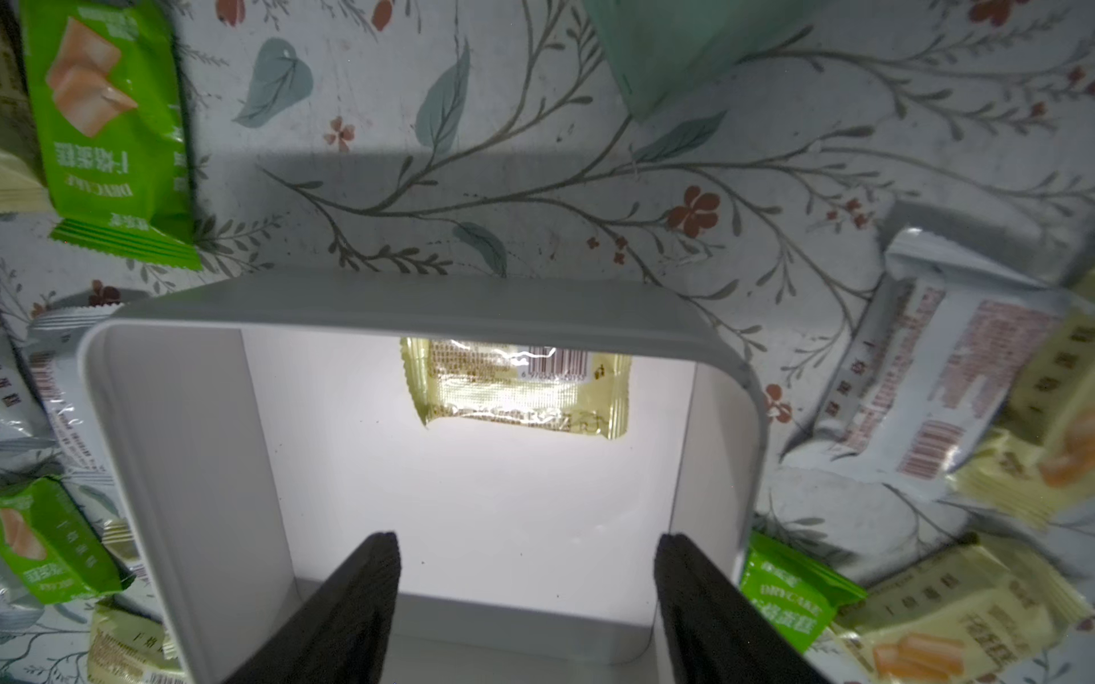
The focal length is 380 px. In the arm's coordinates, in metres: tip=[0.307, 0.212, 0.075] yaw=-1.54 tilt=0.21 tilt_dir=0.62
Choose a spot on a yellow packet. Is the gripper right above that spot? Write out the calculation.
Yellow packet: pixel (549, 388)
Where the gripper would land: (549, 437)
Offset right in the image ≈ 0.000 m
Offset up in the image ≈ 0.019 m
Image right, in the arm's axes = (cos(yaw), sin(yaw)) = (cos(-1.54), sin(-1.54)) = (0.031, -1.000)
Image up, in the arm's axes = (-sin(yaw), cos(yaw)) = (1.000, 0.031)
Move = offset right · image right + offset up · image up = 0.000 · (0.031, -1.000) + 0.019 · (1.000, 0.031) = (0.019, 0.001) m
Target = tip + move = (0.307, 0.212) + (0.019, 0.001) = (0.326, 0.213) m
Distance to move = √(0.019² + 0.001²) = 0.019 m
Lined up (within 0.02 m)? 0.019 < 0.02, so yes
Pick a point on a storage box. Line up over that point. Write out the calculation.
Storage box: pixel (271, 447)
Where the gripper would land: (549, 437)
Offset right in the image ≈ -0.129 m
Offset up in the image ≈ -0.023 m
Image right, in the arm's axes = (cos(yaw), sin(yaw)) = (cos(-1.54), sin(-1.54)) = (0.031, -1.000)
Image up, in the arm's axes = (-sin(yaw), cos(yaw)) = (1.000, 0.031)
Move = offset right · image right + offset up · image up = -0.129 · (0.031, -1.000) + (-0.023) · (1.000, 0.031) = (-0.027, 0.128) m
Target = tip + move = (0.307, 0.212) + (-0.027, 0.128) = (0.280, 0.340) m
Distance to move = √((-0.027)² + 0.128²) = 0.131 m
Lined up before the move (within 0.02 m)? 0.131 ≥ 0.02, so no
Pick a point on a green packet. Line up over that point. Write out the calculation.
Green packet: pixel (97, 48)
Where the gripper would land: (549, 437)
Offset right in the image ≈ -0.151 m
Offset up in the image ≈ 0.123 m
Image right, in the arm's axes = (cos(yaw), sin(yaw)) = (cos(-1.54), sin(-1.54)) = (0.031, -1.000)
Image up, in the arm's axes = (-sin(yaw), cos(yaw)) = (1.000, 0.031)
Move = offset right · image right + offset up · image up = -0.151 · (0.031, -1.000) + 0.123 · (1.000, 0.031) = (0.118, 0.155) m
Target = tip + move = (0.307, 0.212) + (0.118, 0.155) = (0.425, 0.367) m
Distance to move = √(0.118² + 0.155²) = 0.195 m
Lined up before the move (within 0.02 m)? 0.195 ≥ 0.02, so no
